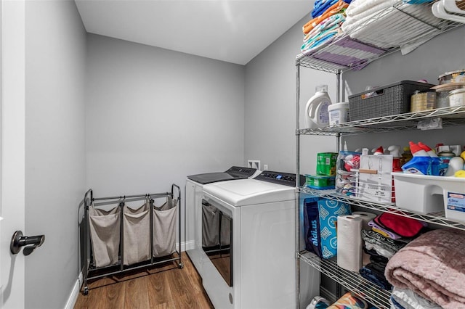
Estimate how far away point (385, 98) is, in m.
0.967
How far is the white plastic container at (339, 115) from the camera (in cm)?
119.7
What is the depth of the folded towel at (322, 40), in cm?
124.9
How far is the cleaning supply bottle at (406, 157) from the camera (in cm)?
108.5
